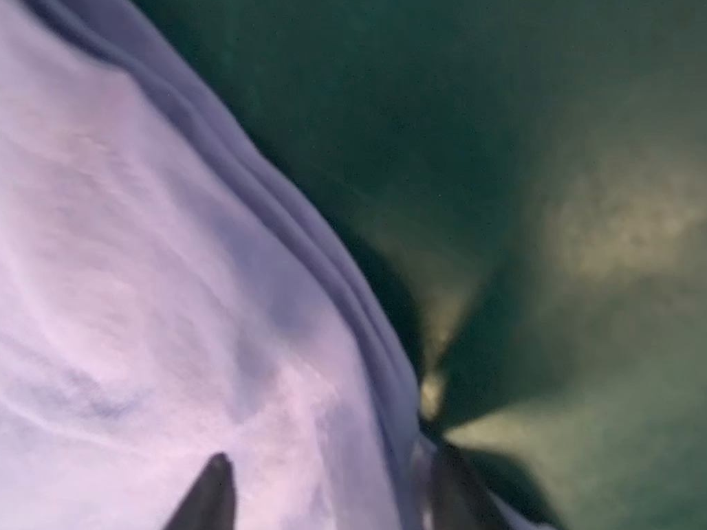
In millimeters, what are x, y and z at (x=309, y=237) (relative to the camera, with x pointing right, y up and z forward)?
(-9, 6, 90)

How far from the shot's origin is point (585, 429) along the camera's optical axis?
0.10 metres

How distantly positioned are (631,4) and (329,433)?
9.0 centimetres

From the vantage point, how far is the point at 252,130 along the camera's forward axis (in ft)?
0.28

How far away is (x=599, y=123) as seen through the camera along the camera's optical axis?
7.3 cm

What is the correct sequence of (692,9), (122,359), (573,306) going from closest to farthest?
(692,9) → (573,306) → (122,359)

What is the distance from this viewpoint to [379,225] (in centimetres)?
8.8

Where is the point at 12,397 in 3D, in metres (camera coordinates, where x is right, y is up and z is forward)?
(-0.094, -0.034, 0.125)

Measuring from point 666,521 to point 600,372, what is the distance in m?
0.04

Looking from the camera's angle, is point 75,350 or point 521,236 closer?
point 521,236

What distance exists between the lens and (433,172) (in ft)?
0.27

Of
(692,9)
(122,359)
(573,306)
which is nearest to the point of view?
(692,9)

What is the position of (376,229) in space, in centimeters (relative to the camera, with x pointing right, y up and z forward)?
(0.4, 0.7, 8.8)

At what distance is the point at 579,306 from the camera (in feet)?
0.29

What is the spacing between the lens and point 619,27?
6.7 centimetres

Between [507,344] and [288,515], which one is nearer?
[507,344]

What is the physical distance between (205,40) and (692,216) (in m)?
0.09

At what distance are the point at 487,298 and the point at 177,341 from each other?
6.8cm

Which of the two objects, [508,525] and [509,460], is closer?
[508,525]

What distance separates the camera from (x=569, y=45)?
6.9 centimetres

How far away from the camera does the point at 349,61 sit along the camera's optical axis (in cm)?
7.5

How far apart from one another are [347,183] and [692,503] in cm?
9.0

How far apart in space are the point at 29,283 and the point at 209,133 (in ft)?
0.19
